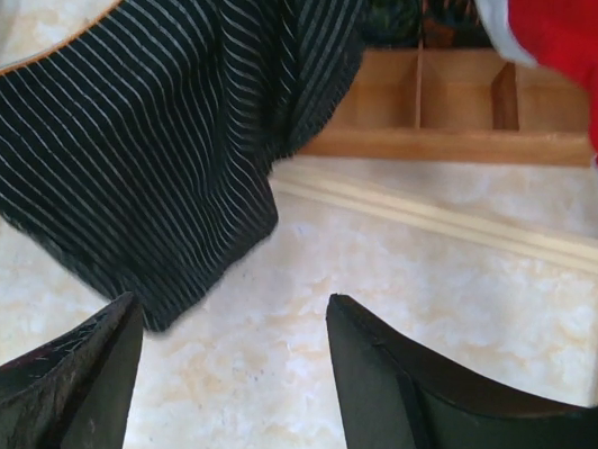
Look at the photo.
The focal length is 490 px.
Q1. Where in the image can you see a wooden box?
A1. <449, 102>

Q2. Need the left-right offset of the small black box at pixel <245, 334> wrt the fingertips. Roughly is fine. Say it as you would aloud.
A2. not in frame

